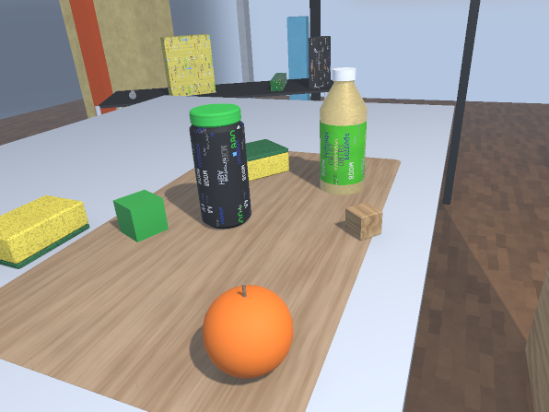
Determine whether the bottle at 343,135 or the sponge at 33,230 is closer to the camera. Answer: sponge
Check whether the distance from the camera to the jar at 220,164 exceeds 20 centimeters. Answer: Yes.
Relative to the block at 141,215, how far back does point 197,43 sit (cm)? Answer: 99.9
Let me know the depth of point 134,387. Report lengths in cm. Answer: 29.3
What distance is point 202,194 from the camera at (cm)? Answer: 48.8
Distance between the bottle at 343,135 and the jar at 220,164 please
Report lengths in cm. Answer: 17.5
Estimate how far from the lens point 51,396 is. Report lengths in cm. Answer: 29.0
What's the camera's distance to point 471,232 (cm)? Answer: 189.4
